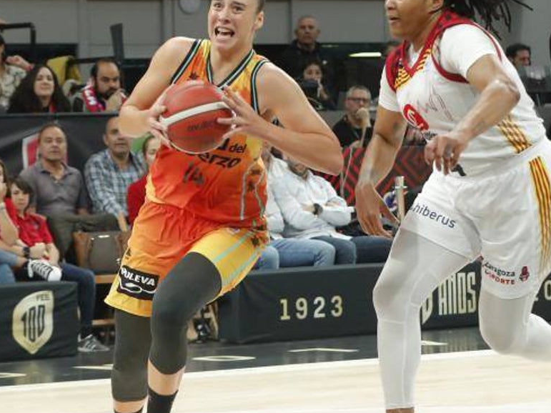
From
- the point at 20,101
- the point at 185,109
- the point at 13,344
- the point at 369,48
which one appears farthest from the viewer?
the point at 369,48

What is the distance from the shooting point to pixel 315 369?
873cm

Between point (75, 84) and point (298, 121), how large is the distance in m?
8.68

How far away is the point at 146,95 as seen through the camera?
5250 millimetres

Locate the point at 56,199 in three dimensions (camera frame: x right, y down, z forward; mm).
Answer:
(-1546, -48, 10924)

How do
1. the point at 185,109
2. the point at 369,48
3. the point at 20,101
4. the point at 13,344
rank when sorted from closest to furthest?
the point at 185,109, the point at 13,344, the point at 20,101, the point at 369,48

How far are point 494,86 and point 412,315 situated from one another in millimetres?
906

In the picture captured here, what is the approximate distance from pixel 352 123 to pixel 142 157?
2.19 metres

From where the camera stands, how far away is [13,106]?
11665mm

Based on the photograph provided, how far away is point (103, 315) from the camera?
10832mm

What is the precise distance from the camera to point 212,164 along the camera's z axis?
5.19 m

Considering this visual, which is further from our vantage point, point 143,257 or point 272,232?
point 272,232

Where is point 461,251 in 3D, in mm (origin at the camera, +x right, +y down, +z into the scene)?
(624, 152, 5170)

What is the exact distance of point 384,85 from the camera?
537cm

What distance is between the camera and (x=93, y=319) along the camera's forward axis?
10.5 metres

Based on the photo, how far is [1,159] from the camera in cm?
1078

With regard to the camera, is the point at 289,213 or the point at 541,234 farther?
the point at 289,213

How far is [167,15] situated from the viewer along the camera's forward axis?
19299mm

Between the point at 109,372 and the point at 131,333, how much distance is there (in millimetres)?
3734

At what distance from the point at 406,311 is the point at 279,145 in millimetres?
710

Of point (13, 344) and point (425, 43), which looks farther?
point (13, 344)

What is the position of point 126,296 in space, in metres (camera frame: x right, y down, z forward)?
(-0.51, 0.31, 5.26)

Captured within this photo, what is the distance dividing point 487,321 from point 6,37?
13662 millimetres
